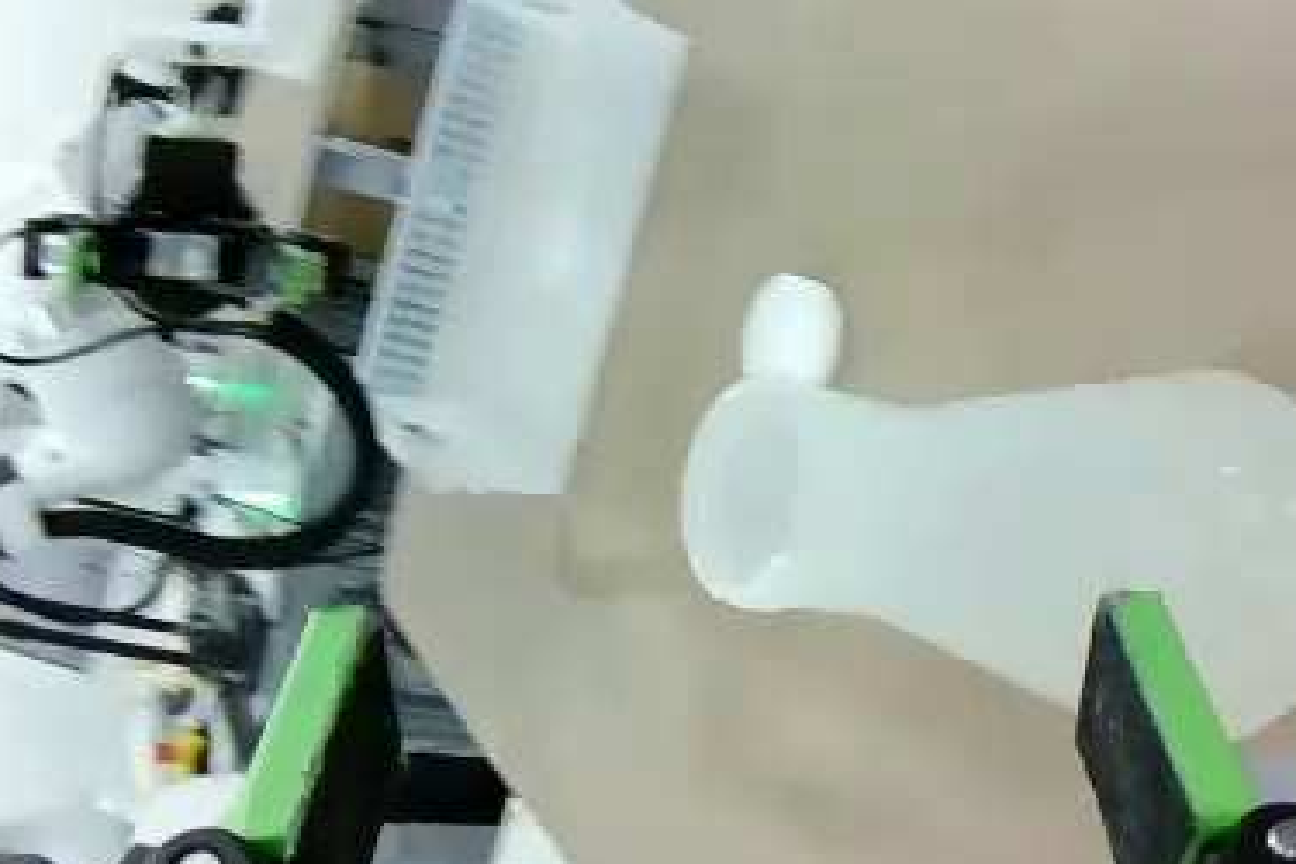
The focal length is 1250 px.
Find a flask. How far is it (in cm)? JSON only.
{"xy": [1035, 533], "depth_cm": 24.9}
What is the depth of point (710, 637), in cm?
53.9
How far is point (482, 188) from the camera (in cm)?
82.5
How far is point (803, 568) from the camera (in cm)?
22.9
